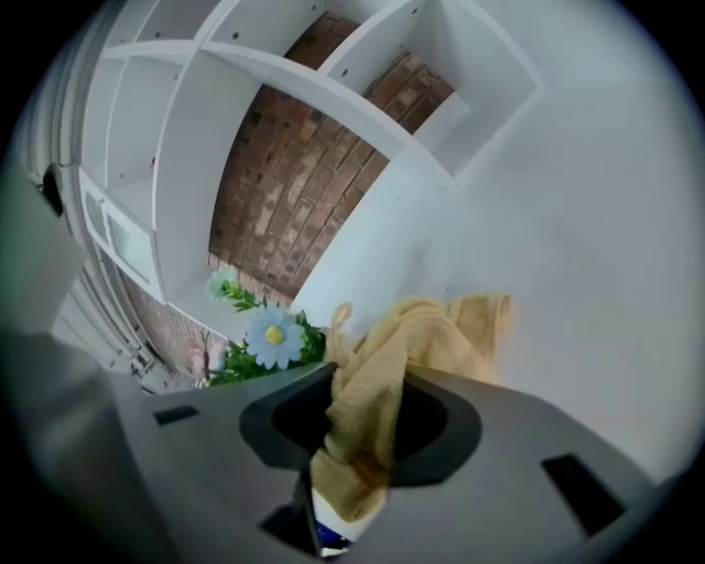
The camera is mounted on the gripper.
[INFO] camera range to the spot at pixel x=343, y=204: 0.52 m
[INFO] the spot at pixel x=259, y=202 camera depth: 0.51 m
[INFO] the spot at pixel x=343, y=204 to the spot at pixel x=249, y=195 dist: 0.34 m
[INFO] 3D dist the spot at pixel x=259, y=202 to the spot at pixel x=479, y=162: 0.63 m
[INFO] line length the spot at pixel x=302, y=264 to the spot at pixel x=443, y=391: 0.67 m
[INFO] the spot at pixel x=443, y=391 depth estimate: 0.06 m
